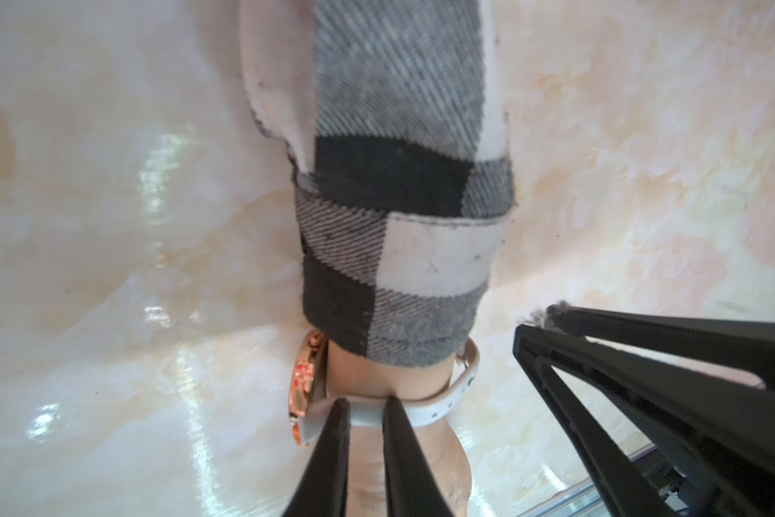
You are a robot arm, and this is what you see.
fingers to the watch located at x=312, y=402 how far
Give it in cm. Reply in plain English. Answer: Distance from the fingertips to the watch located at x=312, y=402: 2.0 cm.
